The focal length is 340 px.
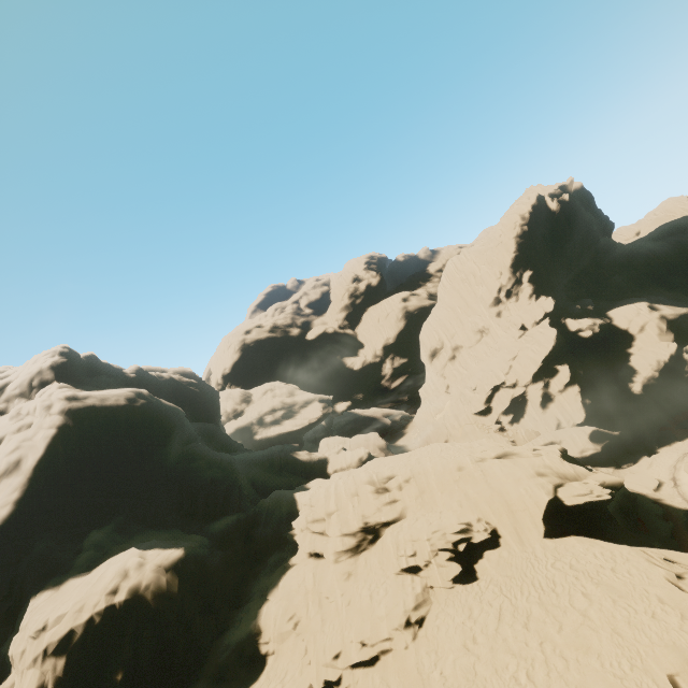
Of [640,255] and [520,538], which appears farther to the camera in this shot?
[640,255]

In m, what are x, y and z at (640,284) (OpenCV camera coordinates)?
(52.71, -10.62, 61.22)

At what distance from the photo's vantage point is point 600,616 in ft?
42.6

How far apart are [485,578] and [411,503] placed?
7788 millimetres

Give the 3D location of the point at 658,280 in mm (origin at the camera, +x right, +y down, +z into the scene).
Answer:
(56358, -11464, 61656)

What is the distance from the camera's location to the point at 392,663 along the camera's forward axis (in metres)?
16.0

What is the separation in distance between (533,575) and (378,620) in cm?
793

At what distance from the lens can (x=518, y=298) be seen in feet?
209

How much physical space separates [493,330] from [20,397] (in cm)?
7254

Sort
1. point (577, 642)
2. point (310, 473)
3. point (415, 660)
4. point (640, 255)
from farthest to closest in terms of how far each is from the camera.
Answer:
point (640, 255) > point (310, 473) > point (415, 660) > point (577, 642)

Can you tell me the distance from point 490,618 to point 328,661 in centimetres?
831

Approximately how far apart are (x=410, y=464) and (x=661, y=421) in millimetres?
43678

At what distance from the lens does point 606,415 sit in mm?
50438

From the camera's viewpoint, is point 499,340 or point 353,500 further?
point 499,340

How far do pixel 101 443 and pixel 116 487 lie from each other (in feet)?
15.0

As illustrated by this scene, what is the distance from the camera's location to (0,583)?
22781 mm

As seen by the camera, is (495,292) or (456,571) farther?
(495,292)

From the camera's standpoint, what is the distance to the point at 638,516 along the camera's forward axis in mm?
32406

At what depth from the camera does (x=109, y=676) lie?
58.5 feet

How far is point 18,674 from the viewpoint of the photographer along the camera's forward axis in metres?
18.2

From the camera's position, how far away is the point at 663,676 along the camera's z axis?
10.3 meters

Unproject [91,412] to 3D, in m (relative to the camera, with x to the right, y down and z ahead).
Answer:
(-25.47, 6.90, 34.75)

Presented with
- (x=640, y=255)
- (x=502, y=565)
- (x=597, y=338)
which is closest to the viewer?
(x=502, y=565)
